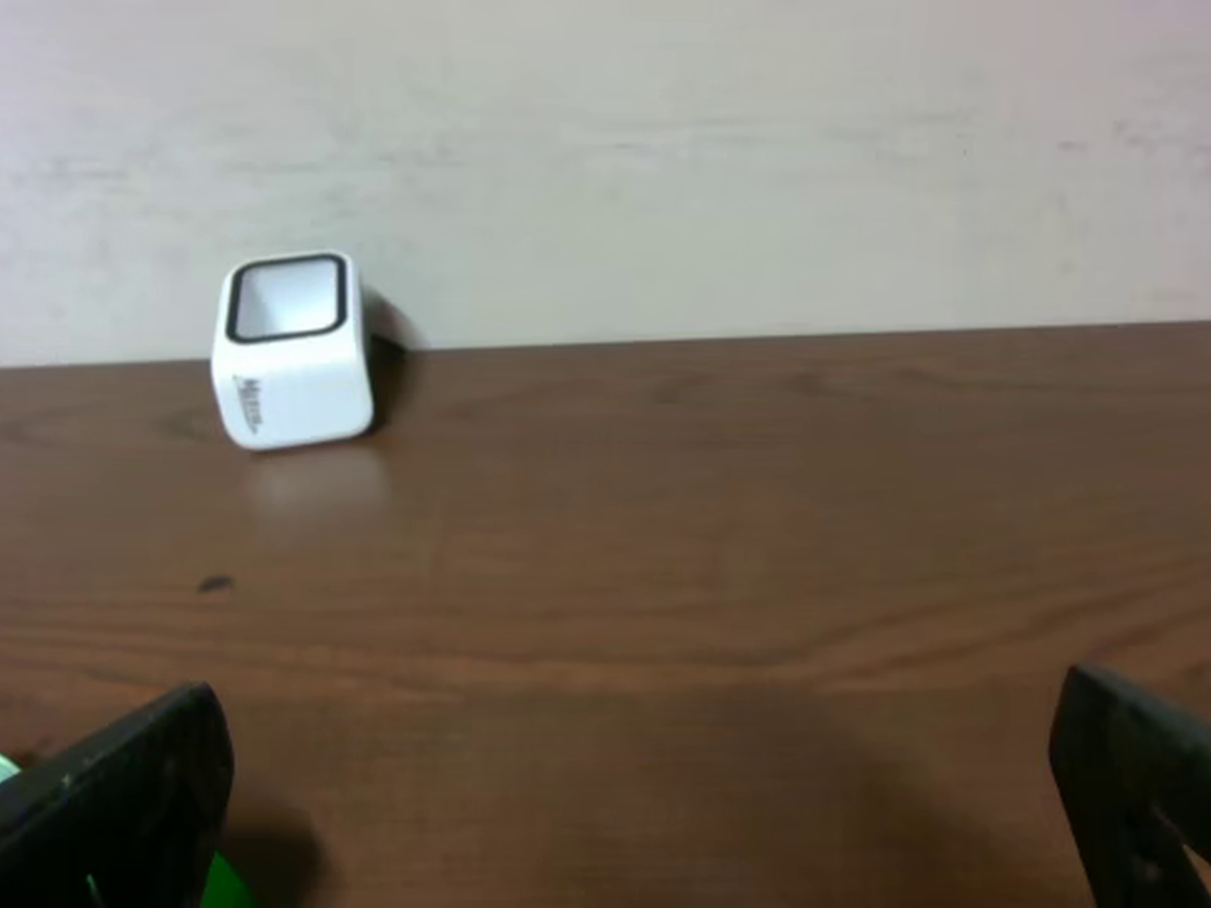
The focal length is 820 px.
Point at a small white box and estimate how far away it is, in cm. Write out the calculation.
Location: (293, 341)
Edge pixels: (212, 361), (367, 340)
Size in pixels = sqrt((367 - 212)^2 + (361 - 340)^2) = 156 px
Actual size ≈ 8.7 cm
Depth = focal length * actual size / size in pixels = 820 * 8.7 / 156 = 45.7 cm
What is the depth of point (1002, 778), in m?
0.276
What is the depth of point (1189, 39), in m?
0.489
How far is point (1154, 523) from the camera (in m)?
0.389
